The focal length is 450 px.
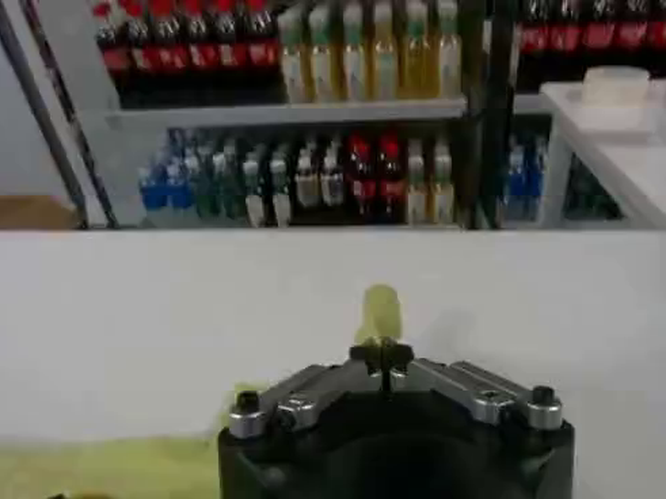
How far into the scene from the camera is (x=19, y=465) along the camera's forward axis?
9.94 inches

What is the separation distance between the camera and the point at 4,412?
28.6 cm

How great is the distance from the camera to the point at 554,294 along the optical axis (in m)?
0.33

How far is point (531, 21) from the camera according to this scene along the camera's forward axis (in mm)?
946

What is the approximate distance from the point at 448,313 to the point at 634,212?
0.966ft

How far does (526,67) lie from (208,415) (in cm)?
102.3

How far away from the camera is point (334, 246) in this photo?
0.41m

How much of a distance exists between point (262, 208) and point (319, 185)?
17.5 cm

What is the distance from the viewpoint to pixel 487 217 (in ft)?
3.45

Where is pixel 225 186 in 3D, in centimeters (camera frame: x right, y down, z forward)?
(-28.4, -16.8, 123.3)

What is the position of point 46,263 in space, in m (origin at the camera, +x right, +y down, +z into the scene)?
(-0.264, 0.014, 0.436)

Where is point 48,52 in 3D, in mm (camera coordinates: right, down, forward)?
(-618, -429, 1034)

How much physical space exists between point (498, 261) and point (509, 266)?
0.035 ft

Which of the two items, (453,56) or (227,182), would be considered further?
(227,182)

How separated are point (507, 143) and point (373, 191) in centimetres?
35.5

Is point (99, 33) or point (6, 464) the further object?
point (99, 33)

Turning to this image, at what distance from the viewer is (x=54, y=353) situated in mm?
329

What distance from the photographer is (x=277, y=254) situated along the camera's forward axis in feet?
1.35

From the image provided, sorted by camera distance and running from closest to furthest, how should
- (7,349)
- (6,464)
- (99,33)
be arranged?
(6,464)
(7,349)
(99,33)

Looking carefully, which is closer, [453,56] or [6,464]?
[6,464]

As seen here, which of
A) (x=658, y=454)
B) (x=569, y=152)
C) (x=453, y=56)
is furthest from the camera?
(x=453, y=56)

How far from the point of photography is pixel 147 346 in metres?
0.32

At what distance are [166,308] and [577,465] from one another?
0.975 feet
